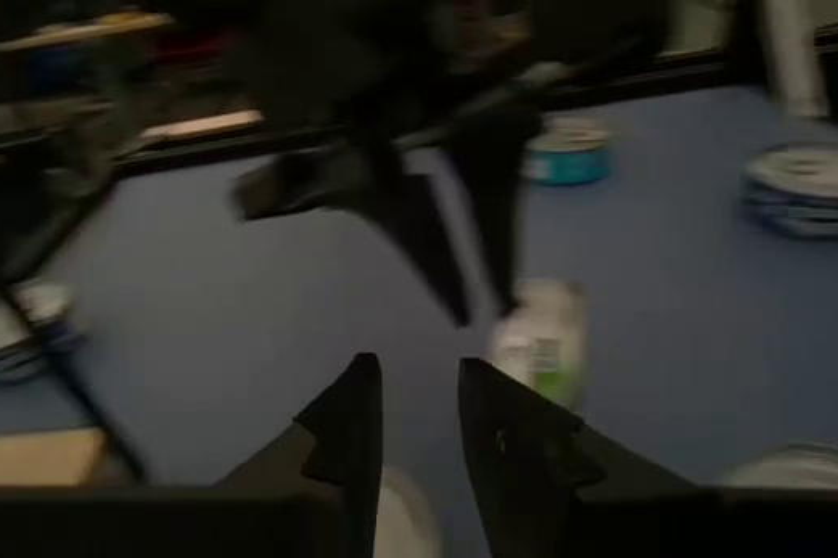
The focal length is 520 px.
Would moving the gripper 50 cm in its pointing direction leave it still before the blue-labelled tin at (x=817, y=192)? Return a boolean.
false

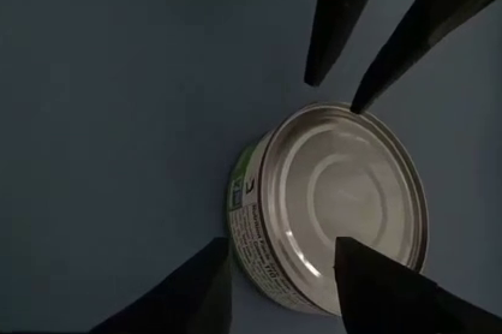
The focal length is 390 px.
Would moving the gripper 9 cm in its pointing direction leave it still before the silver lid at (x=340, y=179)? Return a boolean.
false

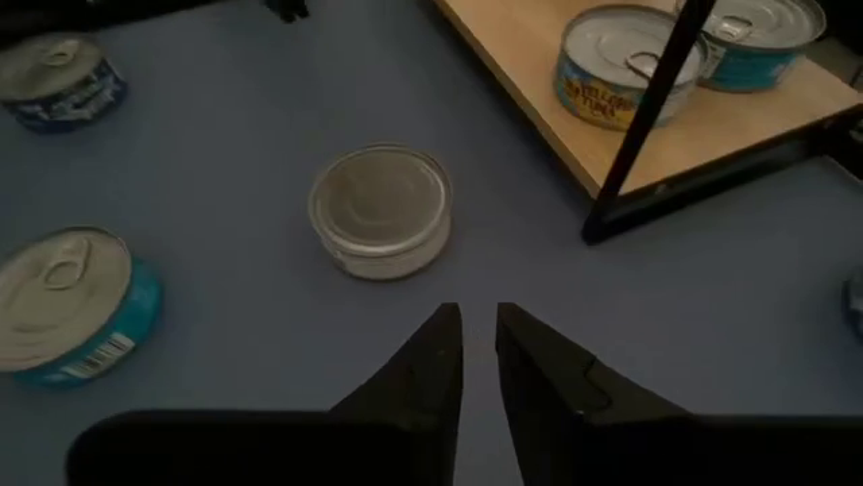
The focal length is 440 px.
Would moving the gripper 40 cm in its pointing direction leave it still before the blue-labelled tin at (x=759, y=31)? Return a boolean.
false

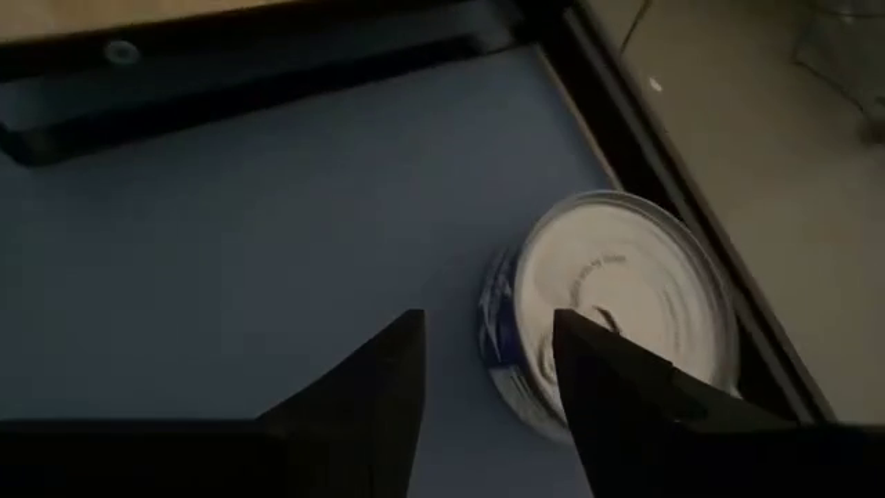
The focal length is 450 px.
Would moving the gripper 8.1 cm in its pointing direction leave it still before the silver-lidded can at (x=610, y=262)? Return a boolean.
false

